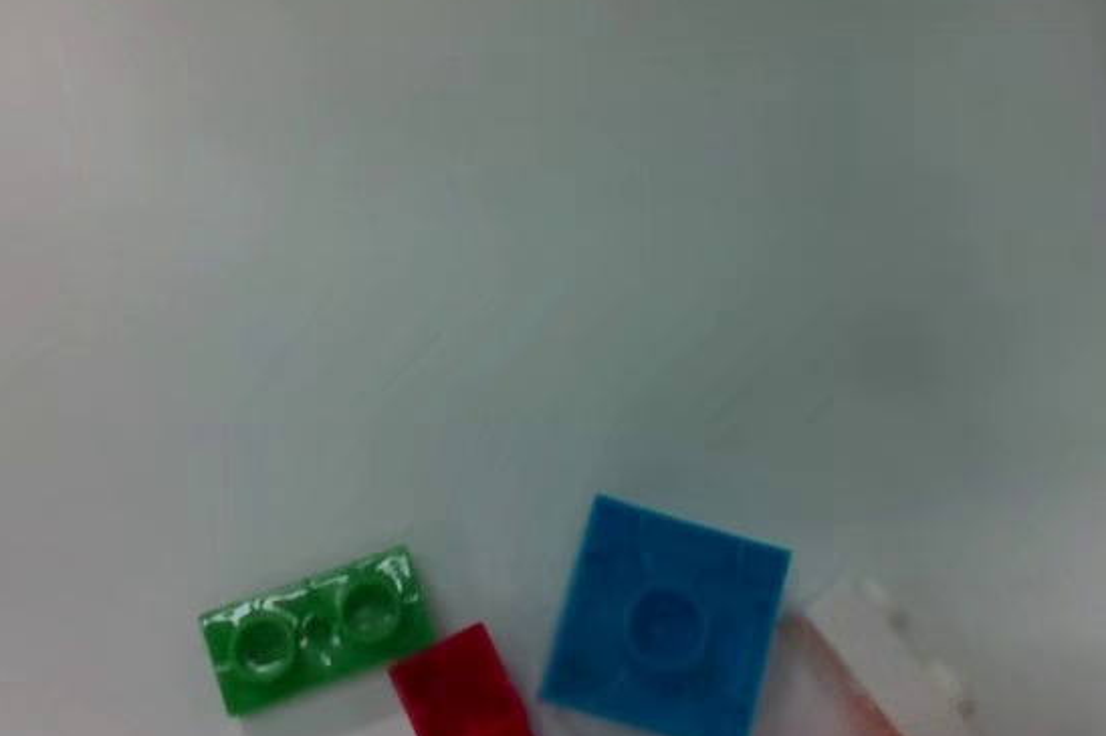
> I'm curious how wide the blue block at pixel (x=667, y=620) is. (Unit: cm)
~3.2 cm
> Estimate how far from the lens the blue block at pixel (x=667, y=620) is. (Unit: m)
~0.184 m
